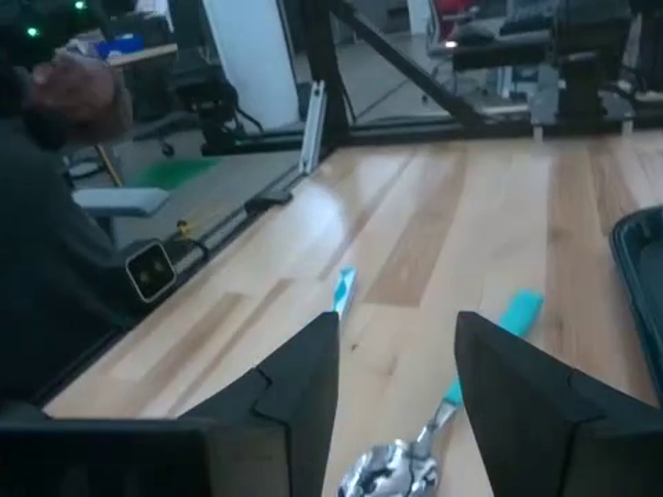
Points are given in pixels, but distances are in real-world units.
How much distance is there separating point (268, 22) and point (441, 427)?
11.494ft

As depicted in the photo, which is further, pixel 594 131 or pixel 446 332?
pixel 594 131

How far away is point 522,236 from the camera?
0.396 meters

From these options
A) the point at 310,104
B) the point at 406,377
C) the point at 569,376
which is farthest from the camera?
the point at 310,104

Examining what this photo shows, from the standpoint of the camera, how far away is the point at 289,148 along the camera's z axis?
78.4cm

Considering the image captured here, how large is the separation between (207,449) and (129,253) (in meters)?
0.390

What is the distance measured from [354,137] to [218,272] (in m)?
0.388

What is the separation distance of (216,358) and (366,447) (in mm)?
141

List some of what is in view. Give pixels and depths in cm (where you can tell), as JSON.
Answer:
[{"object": "person", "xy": [7, 207]}, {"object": "spoon", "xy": [387, 468], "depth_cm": 20.5}]

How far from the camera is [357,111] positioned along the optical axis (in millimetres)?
762

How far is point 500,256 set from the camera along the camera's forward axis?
0.376 m

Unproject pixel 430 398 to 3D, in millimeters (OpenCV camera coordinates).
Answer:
(58, 88, 258)

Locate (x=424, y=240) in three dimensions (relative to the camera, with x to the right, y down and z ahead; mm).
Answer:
(89, -7, 423)

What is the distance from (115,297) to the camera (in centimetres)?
39.2

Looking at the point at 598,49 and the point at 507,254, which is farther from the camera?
the point at 598,49

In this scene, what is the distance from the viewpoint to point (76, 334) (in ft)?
1.256

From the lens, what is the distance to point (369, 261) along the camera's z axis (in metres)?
0.409

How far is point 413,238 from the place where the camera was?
433 millimetres
